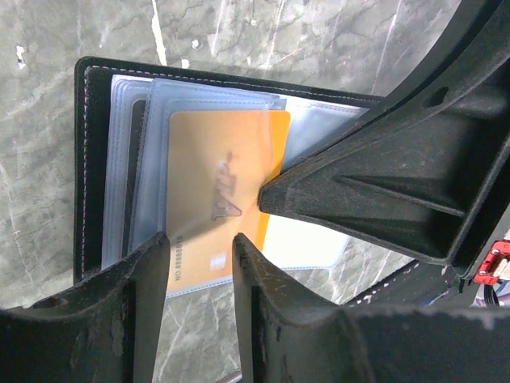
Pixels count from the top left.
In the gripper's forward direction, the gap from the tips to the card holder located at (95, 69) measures 1.3 in.
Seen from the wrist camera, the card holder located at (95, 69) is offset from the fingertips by 1.4 in left.
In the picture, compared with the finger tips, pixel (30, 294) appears lower.
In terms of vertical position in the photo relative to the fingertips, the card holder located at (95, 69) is further up.
